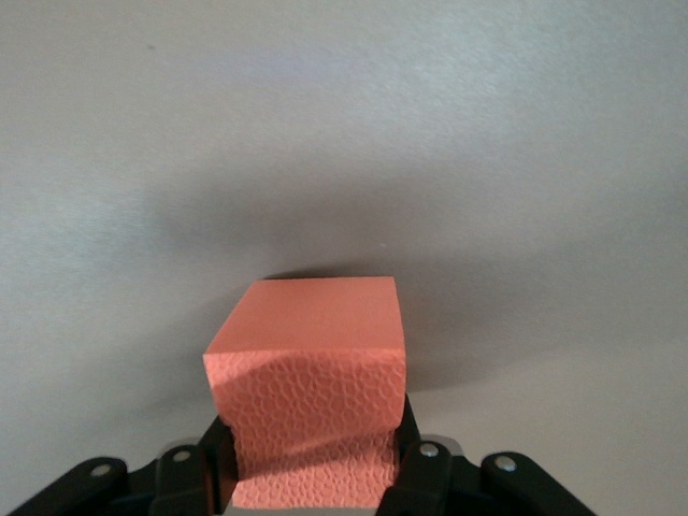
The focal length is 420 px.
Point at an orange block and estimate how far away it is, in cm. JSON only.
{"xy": [304, 360], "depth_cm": 11.7}
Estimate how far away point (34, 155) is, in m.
0.17
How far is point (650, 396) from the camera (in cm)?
18.5
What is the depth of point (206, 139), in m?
0.17
